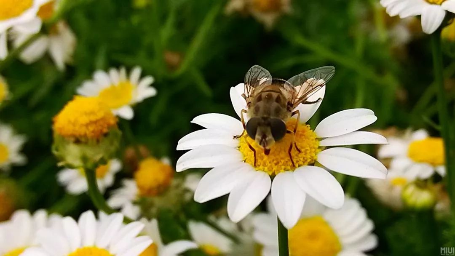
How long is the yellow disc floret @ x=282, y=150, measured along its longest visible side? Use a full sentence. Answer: The object referred to as the yellow disc floret @ x=282, y=150 is roughly 12 millimeters long.
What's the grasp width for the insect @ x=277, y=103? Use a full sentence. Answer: The real width of the insect @ x=277, y=103 is roughly 15 millimeters.
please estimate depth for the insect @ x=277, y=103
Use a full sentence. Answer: Along the camera's viewing axis, the insect @ x=277, y=103 is 120 millimeters out.
